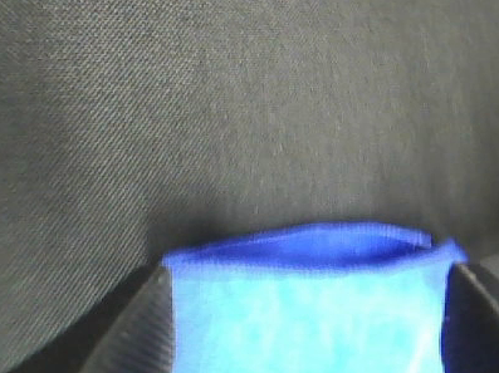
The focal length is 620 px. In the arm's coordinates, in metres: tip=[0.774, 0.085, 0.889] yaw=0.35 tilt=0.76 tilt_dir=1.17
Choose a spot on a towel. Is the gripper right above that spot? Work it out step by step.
Towel: at (309, 363)
Going straight down, the gripper lands at: (81, 274)
Error right in the picture ≈ 0.103 m
Error up in the picture ≈ -0.042 m
Picture right, in the arm's axes = (cos(yaw), sin(yaw)) = (cos(0.35), sin(0.35)) = (0.939, 0.343)
Picture up, in the arm's axes = (-sin(yaw), cos(yaw)) = (-0.343, 0.939)
Move = error right * picture right + error up * picture up = 0.103 * (0.939, 0.343) + (-0.042) * (-0.343, 0.939) = (0.111, -0.004) m
New position = tip + move = (0.774, 0.085) + (0.111, -0.004) = (0.885, 0.081) m
Length of the move = sqrt(0.111^2 + (-0.004)^2) = 0.111 m
Lined up (within 0.02 m)? 0.111 >= 0.02, so no
